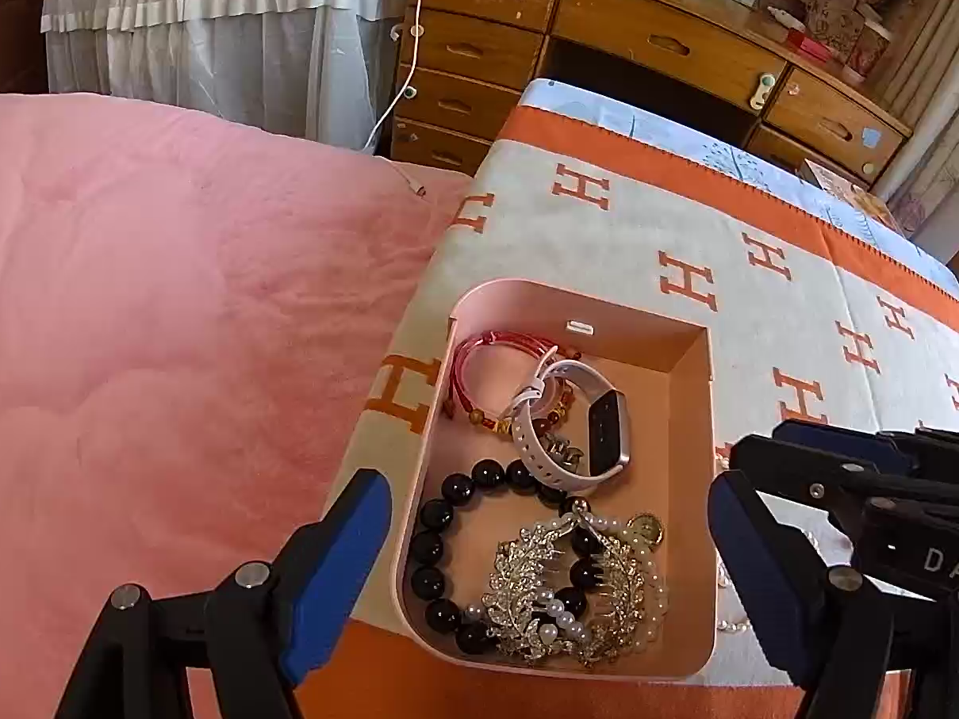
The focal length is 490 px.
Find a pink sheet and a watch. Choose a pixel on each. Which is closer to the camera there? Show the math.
Pink sheet: pixel (156, 304), depth ≈ 36.2 cm
Watch: pixel (610, 426), depth ≈ 23.5 cm
Comparison: 23.5 < 36.2
Answer: watch
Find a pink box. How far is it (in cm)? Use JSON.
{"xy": [654, 357], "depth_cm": 27.7}
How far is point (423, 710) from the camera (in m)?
0.16
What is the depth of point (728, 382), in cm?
29.9
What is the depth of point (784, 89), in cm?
83.6
